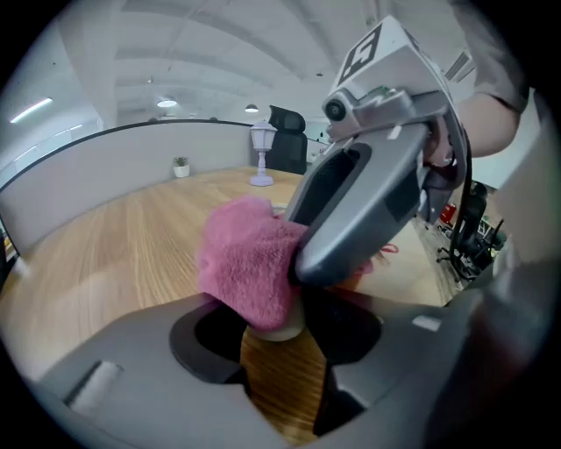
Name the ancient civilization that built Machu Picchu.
The Inca

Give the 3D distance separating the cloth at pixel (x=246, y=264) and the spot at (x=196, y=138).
Close to 68.3 centimeters.

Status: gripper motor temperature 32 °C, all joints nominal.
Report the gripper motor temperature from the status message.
The gripper motor temperature is 32 °C.

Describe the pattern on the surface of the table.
The table has a light brown wood-grain pattern.

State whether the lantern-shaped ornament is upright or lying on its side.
Upright

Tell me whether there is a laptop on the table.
No, there is no laptop on the table.

